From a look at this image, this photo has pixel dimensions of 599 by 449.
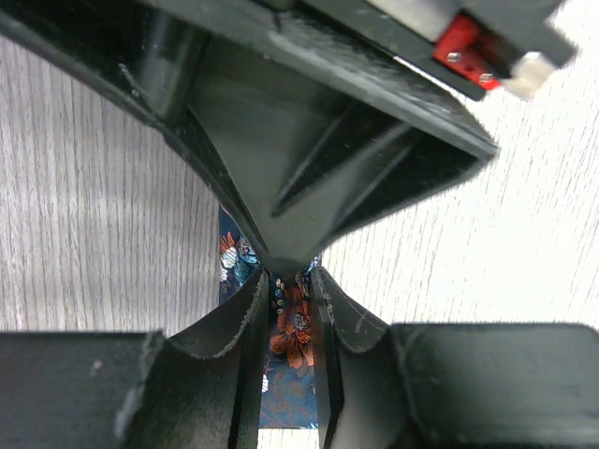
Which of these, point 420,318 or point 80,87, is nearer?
point 80,87

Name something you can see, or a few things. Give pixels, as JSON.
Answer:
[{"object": "tie", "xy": [292, 327]}]

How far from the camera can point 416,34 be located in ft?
0.198

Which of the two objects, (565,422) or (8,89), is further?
(8,89)

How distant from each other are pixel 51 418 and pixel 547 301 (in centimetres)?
22.3

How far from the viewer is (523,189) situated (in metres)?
0.172

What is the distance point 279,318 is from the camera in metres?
0.141

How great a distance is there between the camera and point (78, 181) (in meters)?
0.139

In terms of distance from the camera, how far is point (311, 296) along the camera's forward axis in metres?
0.123

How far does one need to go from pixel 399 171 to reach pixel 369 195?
0.011m

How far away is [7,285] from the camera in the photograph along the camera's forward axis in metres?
0.146

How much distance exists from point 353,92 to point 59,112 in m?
0.122

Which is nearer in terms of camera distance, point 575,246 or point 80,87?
point 80,87

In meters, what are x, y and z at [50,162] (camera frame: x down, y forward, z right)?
(-0.024, 0.136, -0.094)

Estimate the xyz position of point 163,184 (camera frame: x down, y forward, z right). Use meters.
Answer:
(-0.017, 0.145, -0.054)

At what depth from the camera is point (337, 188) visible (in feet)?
0.311

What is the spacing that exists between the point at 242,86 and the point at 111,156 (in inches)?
3.49

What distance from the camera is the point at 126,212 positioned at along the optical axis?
5.74 inches
